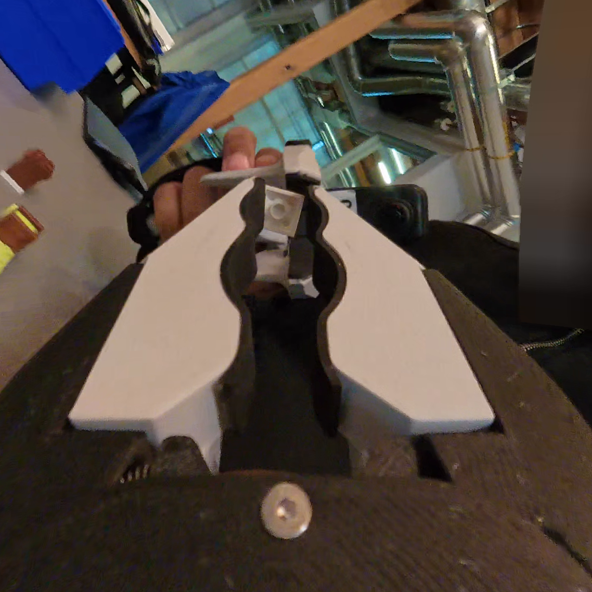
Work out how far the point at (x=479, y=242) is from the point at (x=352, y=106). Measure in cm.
462.1 centimeters.
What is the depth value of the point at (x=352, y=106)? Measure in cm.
447.8 centimeters.
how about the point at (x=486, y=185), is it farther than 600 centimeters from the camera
Nope.
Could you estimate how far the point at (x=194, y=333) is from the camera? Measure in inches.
3.2 inches.
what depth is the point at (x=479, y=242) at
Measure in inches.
15.9 inches.
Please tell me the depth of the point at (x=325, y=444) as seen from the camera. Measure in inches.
11.4 inches.
